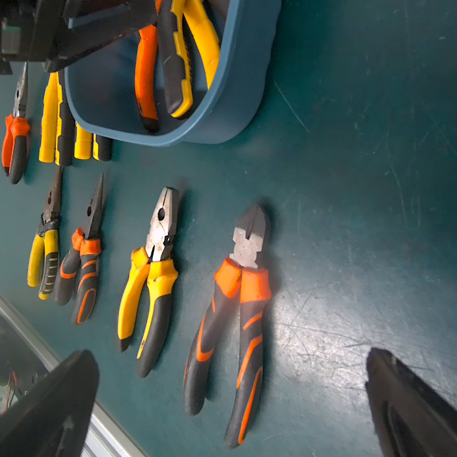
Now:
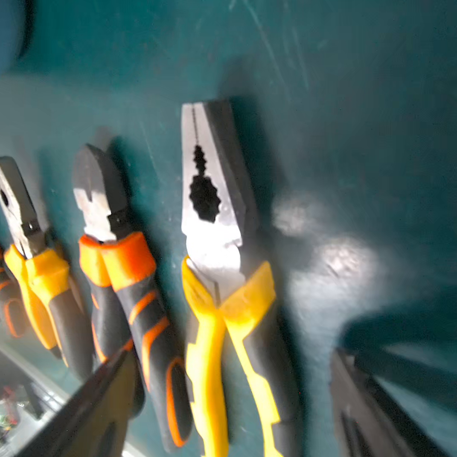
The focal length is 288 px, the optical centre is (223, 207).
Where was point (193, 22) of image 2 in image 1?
[359, 171]
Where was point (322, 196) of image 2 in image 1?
[413, 281]
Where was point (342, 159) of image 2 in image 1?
[430, 265]
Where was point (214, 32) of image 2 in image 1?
[371, 180]
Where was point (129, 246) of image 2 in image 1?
[266, 275]
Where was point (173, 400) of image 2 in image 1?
[253, 398]
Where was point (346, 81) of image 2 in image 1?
[441, 229]
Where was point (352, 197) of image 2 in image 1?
[431, 286]
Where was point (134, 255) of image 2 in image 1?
[266, 282]
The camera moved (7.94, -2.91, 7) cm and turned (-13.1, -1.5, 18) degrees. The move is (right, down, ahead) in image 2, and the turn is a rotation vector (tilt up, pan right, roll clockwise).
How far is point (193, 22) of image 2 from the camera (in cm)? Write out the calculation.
In image 1: (359, 171)
Lens distortion: small, but non-square pixels can throw off triangulation
Depth ≈ 9.0 cm
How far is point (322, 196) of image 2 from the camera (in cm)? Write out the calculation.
In image 1: (413, 281)
Lens distortion: small, but non-square pixels can throw off triangulation
Depth ≈ 8.6 cm
